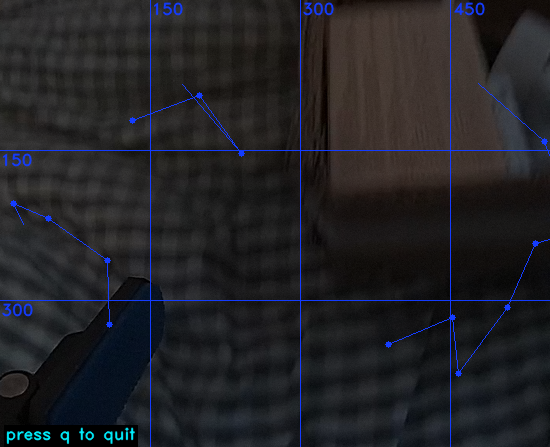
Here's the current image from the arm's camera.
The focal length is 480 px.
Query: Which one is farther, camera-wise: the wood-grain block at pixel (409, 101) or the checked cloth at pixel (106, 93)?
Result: checked cloth
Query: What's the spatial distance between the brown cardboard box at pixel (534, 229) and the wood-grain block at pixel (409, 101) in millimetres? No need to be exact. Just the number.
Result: 81
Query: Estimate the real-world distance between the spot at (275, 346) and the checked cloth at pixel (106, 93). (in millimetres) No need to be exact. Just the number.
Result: 247
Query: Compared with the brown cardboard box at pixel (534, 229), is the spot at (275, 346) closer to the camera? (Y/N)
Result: N
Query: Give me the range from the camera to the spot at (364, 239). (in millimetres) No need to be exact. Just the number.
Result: 202
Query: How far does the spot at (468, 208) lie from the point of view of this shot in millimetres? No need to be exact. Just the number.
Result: 175
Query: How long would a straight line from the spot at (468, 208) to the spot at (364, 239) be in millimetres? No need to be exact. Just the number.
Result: 47
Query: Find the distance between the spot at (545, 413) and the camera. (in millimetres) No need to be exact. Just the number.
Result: 214
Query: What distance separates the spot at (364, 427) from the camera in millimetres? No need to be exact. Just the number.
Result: 232
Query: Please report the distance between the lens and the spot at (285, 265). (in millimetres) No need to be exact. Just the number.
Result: 312
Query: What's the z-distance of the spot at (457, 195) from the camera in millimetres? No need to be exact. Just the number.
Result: 168
